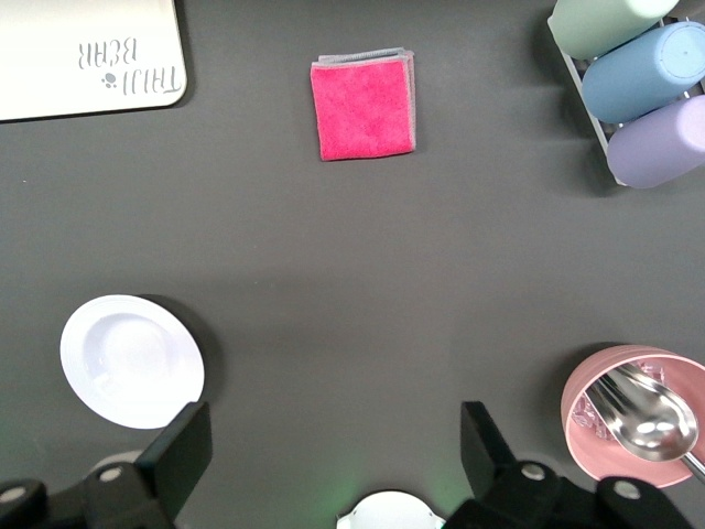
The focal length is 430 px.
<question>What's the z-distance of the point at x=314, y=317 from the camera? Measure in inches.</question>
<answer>About 24.4 inches</answer>
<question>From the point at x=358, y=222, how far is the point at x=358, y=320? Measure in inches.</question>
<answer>About 5.6 inches</answer>
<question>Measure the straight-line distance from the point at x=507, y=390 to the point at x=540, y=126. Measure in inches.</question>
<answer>About 14.5 inches</answer>
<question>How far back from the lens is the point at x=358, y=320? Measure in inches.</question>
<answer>About 24.2 inches</answer>
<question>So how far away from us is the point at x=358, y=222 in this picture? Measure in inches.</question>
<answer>About 22.7 inches</answer>
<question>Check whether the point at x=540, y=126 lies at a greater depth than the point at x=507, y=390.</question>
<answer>No</answer>
